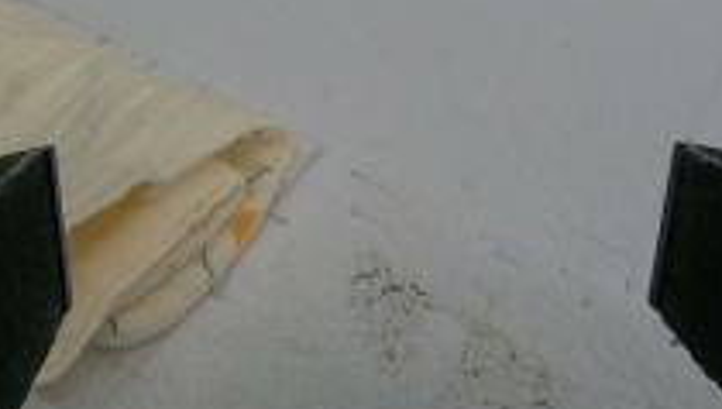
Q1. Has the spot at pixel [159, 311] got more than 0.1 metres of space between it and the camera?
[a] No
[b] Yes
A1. [b]

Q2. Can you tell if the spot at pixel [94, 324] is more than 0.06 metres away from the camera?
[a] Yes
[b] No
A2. [a]

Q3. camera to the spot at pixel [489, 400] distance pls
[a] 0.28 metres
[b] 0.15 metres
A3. [b]

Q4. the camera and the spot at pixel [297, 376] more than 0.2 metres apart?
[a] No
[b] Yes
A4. [a]

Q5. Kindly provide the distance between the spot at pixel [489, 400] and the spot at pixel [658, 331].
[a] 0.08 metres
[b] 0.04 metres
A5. [b]

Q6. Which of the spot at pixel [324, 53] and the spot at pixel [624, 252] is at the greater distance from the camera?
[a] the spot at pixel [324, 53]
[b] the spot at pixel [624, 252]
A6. [a]

